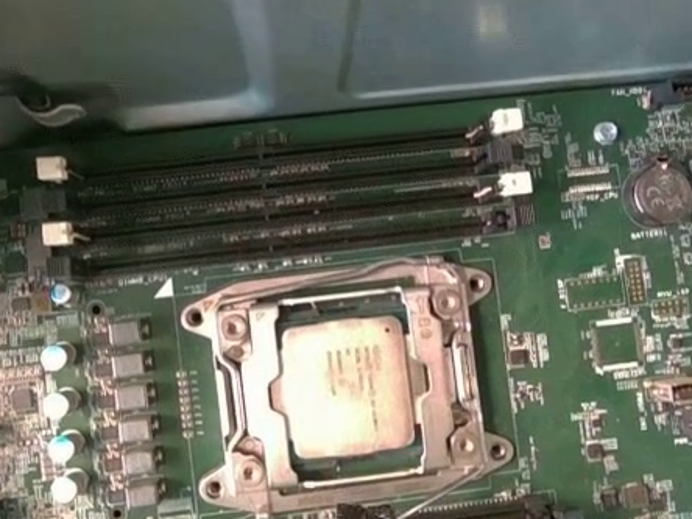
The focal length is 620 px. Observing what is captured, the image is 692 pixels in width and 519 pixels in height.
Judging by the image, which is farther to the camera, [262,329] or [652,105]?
[652,105]

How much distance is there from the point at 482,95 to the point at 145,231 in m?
0.123

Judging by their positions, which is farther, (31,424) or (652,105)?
(652,105)

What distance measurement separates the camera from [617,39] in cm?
18.5

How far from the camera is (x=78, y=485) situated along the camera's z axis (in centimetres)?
18.8

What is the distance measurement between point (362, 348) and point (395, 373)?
0.043 ft

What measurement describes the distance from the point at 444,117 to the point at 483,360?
83 millimetres

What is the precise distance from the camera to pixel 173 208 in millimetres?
203

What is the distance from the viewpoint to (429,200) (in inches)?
8.05

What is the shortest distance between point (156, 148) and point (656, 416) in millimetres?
191

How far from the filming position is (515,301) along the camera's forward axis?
0.209 meters

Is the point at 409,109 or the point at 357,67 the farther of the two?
the point at 409,109

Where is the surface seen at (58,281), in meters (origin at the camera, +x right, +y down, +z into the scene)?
(-0.091, 0.007, 0.192)

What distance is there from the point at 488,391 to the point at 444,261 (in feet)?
0.151

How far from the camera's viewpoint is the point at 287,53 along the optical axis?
0.167 metres

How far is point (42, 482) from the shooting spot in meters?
0.193

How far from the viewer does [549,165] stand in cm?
21.4

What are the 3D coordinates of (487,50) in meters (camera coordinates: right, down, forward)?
(0.041, -0.061, 0.182)

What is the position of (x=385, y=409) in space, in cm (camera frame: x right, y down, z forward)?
(1.3, 4.7, 19.4)

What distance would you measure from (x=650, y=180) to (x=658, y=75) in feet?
0.123

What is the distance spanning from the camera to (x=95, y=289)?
20.0cm
